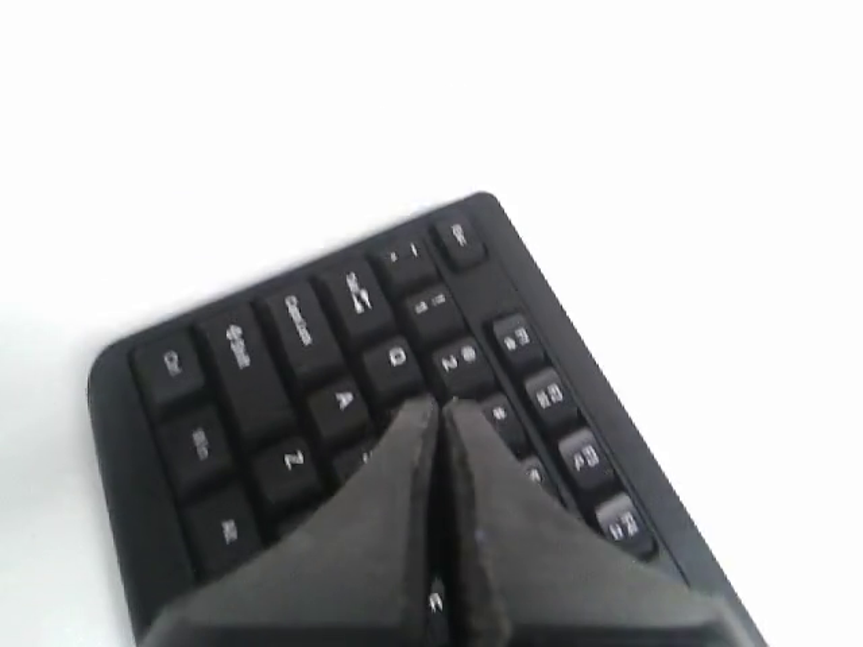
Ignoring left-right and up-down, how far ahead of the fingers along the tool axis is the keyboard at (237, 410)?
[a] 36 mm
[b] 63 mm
b
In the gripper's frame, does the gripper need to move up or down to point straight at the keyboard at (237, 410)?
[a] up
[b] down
b
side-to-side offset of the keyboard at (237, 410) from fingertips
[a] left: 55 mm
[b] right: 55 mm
a
